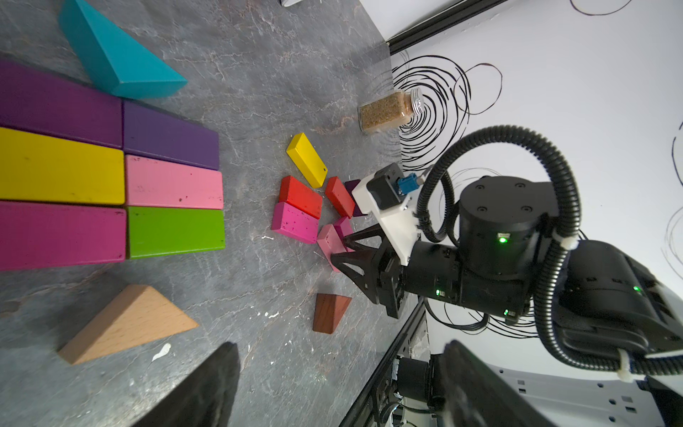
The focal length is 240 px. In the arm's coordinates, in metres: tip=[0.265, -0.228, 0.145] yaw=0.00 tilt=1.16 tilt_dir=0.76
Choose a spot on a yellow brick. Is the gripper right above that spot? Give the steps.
Yellow brick: pixel (302, 153)
Where the gripper would land: (191, 322)
Error right in the image ≈ 0.114 m
Error up in the image ≈ 0.158 m
Image right, in the arm's axes = (cos(yaw), sin(yaw)) = (cos(0.00), sin(0.00)) = (1.000, 0.000)
Image up, in the arm's axes = (-sin(yaw), cos(yaw)) = (0.000, 1.000)
Move = error right * image right + error up * image up = 0.114 * (1.000, 0.000) + 0.158 * (0.000, 1.000) = (0.114, 0.158) m
New position = tip + move = (0.265, -0.228) + (0.114, 0.158) = (0.379, -0.070) m
Distance to move = sqrt(0.114^2 + 0.158^2) = 0.195 m
Lined up (within 0.02 m)? 0.195 >= 0.02, so no
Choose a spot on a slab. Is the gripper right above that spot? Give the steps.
Slab: pixel (162, 184)
Where the gripper would land: (191, 322)
Error right in the image ≈ -0.021 m
Error up in the image ≈ 0.082 m
Image right, in the arm's axes = (cos(yaw), sin(yaw)) = (cos(0.00), sin(0.00)) = (1.000, 0.000)
Image up, in the arm's axes = (-sin(yaw), cos(yaw)) = (0.000, 1.000)
Move = error right * image right + error up * image up = -0.021 * (1.000, 0.000) + 0.082 * (0.000, 1.000) = (-0.021, 0.082) m
New position = tip + move = (0.265, -0.228) + (-0.021, 0.082) = (0.244, -0.146) m
Distance to move = sqrt((-0.021)^2 + 0.082^2) = 0.085 m
Lined up (within 0.02 m)? 0.085 >= 0.02, so no
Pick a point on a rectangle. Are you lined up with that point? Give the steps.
Rectangle: pixel (74, 243)
Where the gripper would land: (191, 322)
Error right in the image ≈ -0.055 m
Error up in the image ≈ 0.042 m
Image right, in the arm's axes = (cos(yaw), sin(yaw)) = (cos(0.00), sin(0.00)) = (1.000, 0.000)
Image up, in the arm's axes = (-sin(yaw), cos(yaw)) = (0.000, 1.000)
Move = error right * image right + error up * image up = -0.055 * (1.000, 0.000) + 0.042 * (0.000, 1.000) = (-0.055, 0.042) m
New position = tip + move = (0.265, -0.228) + (-0.055, 0.042) = (0.210, -0.186) m
Distance to move = sqrt((-0.055)^2 + 0.042^2) = 0.069 m
Lined up (within 0.02 m)? 0.069 >= 0.02, so no
